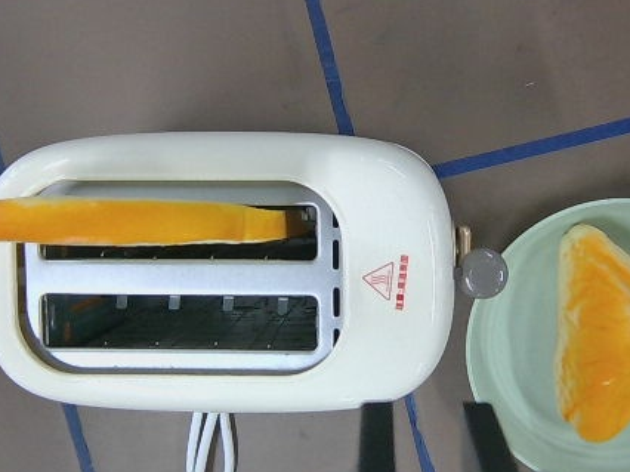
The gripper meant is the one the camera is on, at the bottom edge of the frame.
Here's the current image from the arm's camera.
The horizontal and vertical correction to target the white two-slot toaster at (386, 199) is 1 cm left and 4 cm up.
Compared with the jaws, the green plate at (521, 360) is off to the right.
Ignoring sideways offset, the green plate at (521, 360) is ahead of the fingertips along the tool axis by 31 cm.
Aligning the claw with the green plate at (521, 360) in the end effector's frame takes 9 cm right and 8 cm down.
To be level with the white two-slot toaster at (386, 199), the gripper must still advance 15 cm.
